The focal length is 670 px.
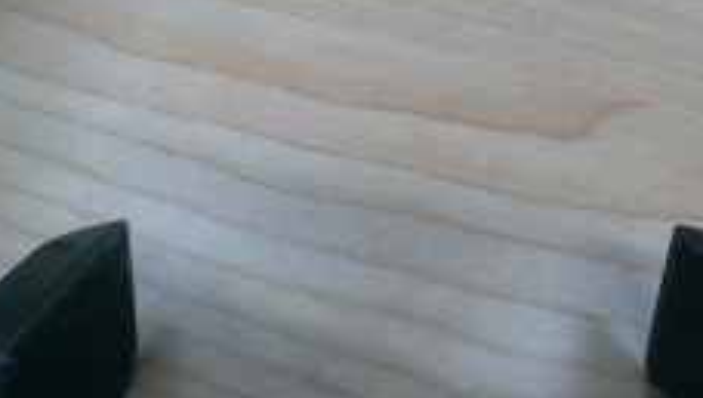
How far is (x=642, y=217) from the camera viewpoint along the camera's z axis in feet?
0.386

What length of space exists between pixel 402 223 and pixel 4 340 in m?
0.069

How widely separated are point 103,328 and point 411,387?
46 millimetres

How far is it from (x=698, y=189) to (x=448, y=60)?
0.051 m

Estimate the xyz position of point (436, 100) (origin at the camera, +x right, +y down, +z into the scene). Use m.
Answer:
(0.016, -0.018, 0.129)

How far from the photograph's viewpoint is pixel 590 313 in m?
0.108

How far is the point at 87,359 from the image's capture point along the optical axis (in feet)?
0.243

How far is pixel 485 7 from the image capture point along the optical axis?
142 millimetres

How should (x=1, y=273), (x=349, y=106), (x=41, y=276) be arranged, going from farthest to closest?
(x=349, y=106)
(x=1, y=273)
(x=41, y=276)

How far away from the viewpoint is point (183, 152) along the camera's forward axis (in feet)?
0.394

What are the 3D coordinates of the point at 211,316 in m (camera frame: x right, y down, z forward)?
(-0.022, 0.019, 0.104)

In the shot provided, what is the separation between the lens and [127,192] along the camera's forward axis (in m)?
0.115

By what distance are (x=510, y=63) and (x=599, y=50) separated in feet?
0.062

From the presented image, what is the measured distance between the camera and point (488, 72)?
0.436 ft

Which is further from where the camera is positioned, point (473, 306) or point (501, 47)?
point (501, 47)

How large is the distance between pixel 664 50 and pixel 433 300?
74 mm

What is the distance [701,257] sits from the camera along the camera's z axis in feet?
0.270

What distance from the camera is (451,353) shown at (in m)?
0.104

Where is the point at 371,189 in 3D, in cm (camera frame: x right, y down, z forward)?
(0.3, -0.1, 11.8)

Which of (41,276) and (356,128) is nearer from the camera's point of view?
(41,276)

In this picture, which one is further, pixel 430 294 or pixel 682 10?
pixel 682 10

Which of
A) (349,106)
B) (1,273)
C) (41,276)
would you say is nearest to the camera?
(41,276)
